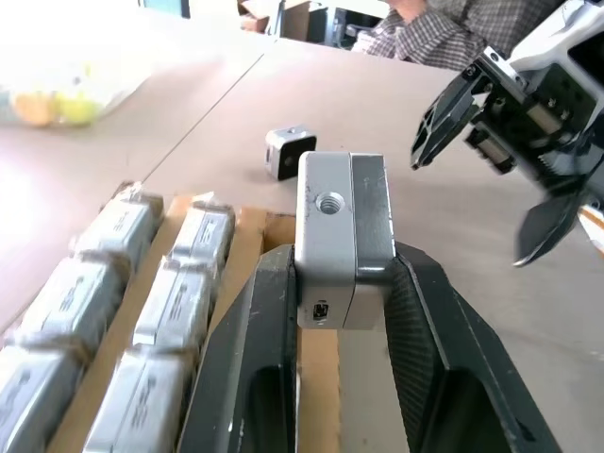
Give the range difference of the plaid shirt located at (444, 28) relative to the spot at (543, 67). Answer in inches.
25.1 inches.

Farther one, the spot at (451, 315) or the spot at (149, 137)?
The spot at (149, 137).

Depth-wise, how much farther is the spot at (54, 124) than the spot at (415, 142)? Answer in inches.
5.6 inches.

